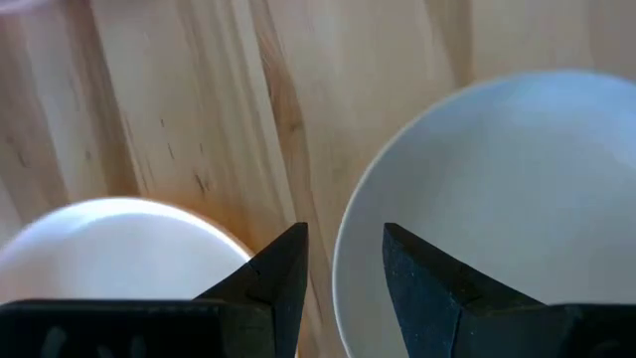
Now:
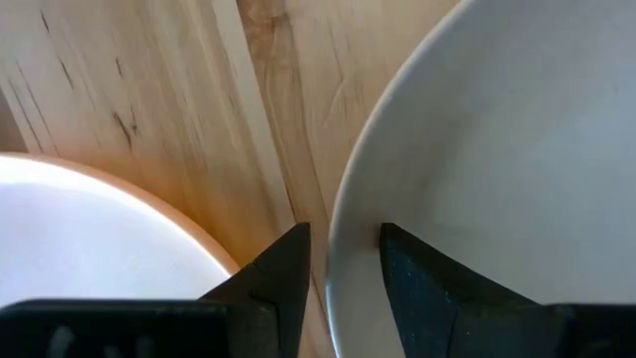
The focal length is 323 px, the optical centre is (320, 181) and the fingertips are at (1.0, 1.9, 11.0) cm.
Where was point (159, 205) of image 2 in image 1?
[220, 229]
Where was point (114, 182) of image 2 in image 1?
[193, 214]
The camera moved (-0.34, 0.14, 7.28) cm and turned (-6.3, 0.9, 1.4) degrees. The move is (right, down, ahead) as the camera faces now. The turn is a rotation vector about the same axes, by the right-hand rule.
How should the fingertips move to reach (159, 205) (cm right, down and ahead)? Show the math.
In image 1: (220, 229)
Lens distortion: small
Corrected for the turn = (220, 229) rotated by (6.3, -0.9, -1.4) degrees = (216, 196)
Parallax in x = 216 - 159 = 57 px
Pixels from centre = 216 - 320 = -104 px
Depth = (focal length × move right - pixels from centre × move ahead) / parallax = (323 × (-0.34) - (-104) × 7.28) / 57 = (-109.82 - (-757.12)) / 57 = 647.3 / 57 = 11.4 cm
Right of the camera = (x - centre x) × depth / focal length = (159 - 320) × 11.4 / 323 = -5.7 cm
Down from the camera = (y - centre y) × depth / focal length = (205 - 181) × 11.4 / 323 = 0.8 cm
Offset = (right, down, depth) - fingertips = (-5.7, 0.8, 11.4) - (1.0, 1.9, 11.0) = (-6.7, -1.1, 0.4) cm
Between the fingers? no
